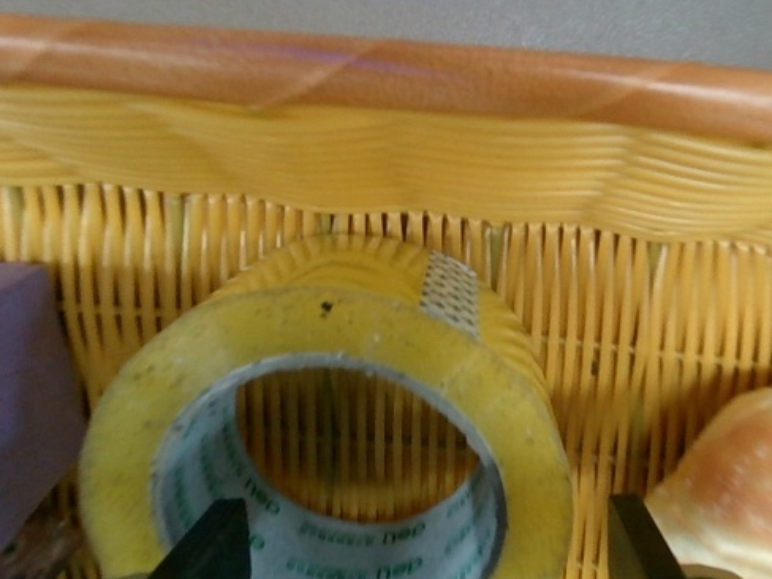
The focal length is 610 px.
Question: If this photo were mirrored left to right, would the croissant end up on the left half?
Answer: yes

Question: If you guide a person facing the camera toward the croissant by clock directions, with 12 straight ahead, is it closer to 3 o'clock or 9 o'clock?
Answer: 9 o'clock

